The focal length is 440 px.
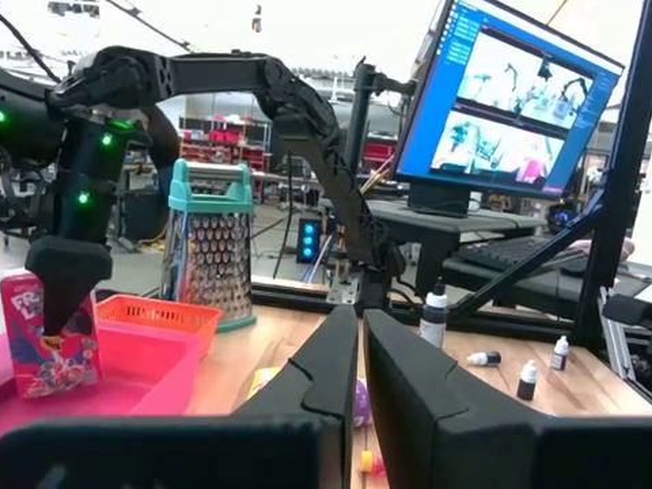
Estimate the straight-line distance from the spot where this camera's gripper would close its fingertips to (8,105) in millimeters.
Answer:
382

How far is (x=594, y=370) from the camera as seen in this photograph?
1.846 feet

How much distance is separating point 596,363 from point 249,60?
0.596 metres

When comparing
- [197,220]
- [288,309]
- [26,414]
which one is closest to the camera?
[26,414]

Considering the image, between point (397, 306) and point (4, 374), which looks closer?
point (4, 374)

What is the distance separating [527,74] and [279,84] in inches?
21.45

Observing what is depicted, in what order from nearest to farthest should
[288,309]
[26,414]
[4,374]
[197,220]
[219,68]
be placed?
[26,414] < [4,374] < [219,68] < [197,220] < [288,309]

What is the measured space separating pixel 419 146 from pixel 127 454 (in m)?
0.824

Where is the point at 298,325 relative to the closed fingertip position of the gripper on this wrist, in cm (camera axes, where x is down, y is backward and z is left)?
(8.9, -48.3, 4.6)

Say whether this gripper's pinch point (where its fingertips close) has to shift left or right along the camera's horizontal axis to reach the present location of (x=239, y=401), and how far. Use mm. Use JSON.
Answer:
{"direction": "left", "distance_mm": 92}

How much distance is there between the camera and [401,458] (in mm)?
77

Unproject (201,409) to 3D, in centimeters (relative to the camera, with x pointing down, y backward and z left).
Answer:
(15.5, -40.9, 11.7)

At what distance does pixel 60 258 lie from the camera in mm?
389

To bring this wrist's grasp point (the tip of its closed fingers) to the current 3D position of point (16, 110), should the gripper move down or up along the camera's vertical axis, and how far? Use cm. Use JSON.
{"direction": "up", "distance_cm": 13.0}

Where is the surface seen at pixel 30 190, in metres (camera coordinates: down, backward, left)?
(-0.047, -0.382, 0.261)

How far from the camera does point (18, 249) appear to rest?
3.094 m

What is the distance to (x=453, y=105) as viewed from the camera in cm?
80.6

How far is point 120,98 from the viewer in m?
0.402

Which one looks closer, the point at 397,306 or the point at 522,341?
the point at 522,341

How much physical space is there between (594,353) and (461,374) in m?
0.725

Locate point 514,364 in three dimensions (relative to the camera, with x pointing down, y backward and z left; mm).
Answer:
(151, -551, -236)

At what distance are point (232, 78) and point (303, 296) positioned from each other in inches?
12.94

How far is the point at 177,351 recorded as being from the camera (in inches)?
18.25

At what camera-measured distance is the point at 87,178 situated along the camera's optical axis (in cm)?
38.8

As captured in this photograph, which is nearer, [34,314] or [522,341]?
[34,314]

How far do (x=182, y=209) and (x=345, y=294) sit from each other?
0.925ft

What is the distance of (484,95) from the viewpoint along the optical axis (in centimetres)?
82.3
